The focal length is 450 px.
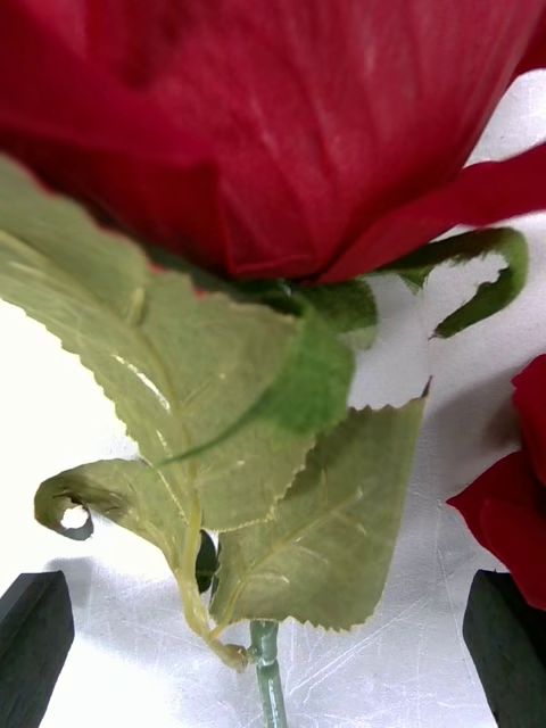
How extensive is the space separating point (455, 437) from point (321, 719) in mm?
89

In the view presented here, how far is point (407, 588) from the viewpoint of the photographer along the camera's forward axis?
113mm

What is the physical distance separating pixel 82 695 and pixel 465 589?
10.4cm

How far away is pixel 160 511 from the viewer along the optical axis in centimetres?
9.0

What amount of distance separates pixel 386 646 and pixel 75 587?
8.1 centimetres

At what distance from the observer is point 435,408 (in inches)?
3.94

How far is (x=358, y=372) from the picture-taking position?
0.097m

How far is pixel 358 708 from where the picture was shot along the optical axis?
0.122 meters

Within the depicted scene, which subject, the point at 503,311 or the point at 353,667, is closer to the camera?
the point at 503,311

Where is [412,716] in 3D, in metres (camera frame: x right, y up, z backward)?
(0.040, -0.099, -0.124)

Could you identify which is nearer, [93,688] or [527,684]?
[527,684]

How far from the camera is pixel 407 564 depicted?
111 millimetres

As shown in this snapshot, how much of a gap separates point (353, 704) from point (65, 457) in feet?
0.339

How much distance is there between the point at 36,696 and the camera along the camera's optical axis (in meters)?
0.088

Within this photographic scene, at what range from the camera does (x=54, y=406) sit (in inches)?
3.67

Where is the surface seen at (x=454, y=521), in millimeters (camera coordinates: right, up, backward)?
(45, -38, -108)

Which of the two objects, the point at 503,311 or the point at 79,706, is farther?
the point at 79,706
